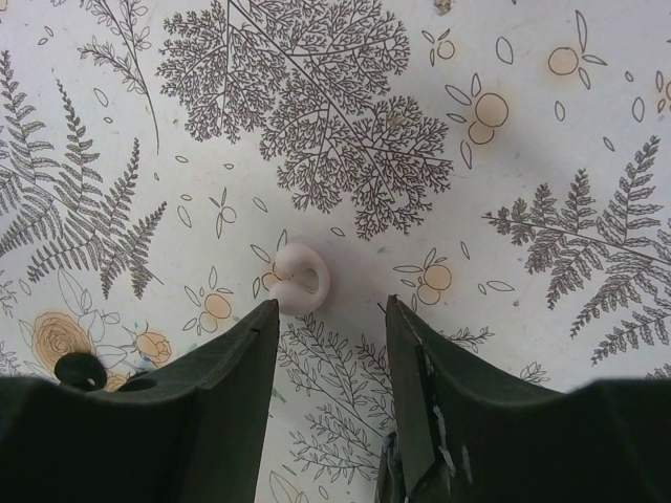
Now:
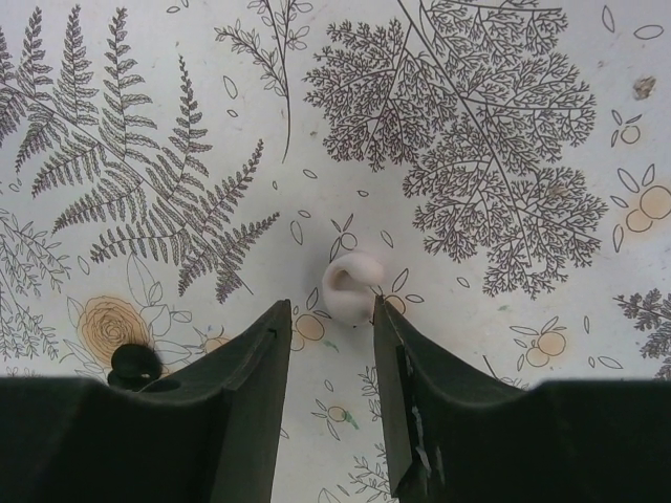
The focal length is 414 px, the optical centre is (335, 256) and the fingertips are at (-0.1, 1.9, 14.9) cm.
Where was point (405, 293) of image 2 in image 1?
[289, 254]
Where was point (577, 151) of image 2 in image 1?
[402, 78]
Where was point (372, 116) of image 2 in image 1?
[219, 93]
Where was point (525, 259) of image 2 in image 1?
[387, 195]
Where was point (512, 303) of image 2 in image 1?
[388, 243]
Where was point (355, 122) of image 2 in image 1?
[206, 101]
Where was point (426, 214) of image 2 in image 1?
[287, 172]
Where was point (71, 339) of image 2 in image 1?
[30, 359]
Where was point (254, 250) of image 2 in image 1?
[154, 242]
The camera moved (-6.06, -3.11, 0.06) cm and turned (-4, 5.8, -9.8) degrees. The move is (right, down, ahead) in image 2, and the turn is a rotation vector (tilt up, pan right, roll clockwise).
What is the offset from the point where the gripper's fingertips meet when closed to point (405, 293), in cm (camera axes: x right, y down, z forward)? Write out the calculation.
Same point in image 1: (289, 254)
Lens distortion: small
Without the rotation = (289, 254) rotated by (4, -5.8, 9.8) degrees = (249, 213)
Disparity in x = 249 − 405 = -156 px
Pixels from centre = 249 − 335 = -86 px
Depth = (focal length × move right − pixels from centre × move ahead) ÷ disparity = (414 × (-6.06) − (-86) × 0.06) ÷ (-156) = (-2508.84 − (-5.16)) ÷ (-156) = -2503.68 ÷ (-156) = 16.0 cm
Right of the camera = (x − centre x) × depth ÷ focal length = (405 − 335) × 16.0 ÷ 414 = 2.7 cm
Down from the camera = (y − centre y) × depth ÷ focal length = (293 − 256) × 16.0 ÷ 414 = 1.4 cm
From the fingertips = (right, down, depth) − fingertips = (2.7, 1.4, 16.0) − (-0.1, 1.9, 14.9) = (2.8, -0.5, 1.1) cm
Between the fingers? maybe
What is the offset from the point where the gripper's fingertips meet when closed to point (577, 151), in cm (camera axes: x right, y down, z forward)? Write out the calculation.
Same point in image 1: (402, 78)
Lens distortion: small
Without the rotation = (402, 78) rotated by (4, -5.8, 9.8) degrees = (393, 57)
Disparity in x = 393 − 577 = -184 px
Pixels from centre = 393 − 335 = 58 px
Depth = (focal length × move right − pixels from centre × move ahead) ÷ disparity = (414 × (-6.06) − 58 × 0.06) ÷ (-184) = (-2508.84 − 3.48) ÷ (-184) = -2512.32 ÷ (-184) = 13.7 cm
Right of the camera = (x − centre x) × depth ÷ focal length = (577 − 335) × 13.7 ÷ 414 = 8.0 cm
Down from the camera = (y − centre y) × depth ÷ focal length = (151 − 256) × 13.7 ÷ 414 = -3.5 cm
From the fingertips = (right, down, depth) − fingertips = (8.0, -3.5, 13.7) − (-0.1, 1.9, 14.9) = (8.1, -5.4, -1.2) cm
Between the fingers? no
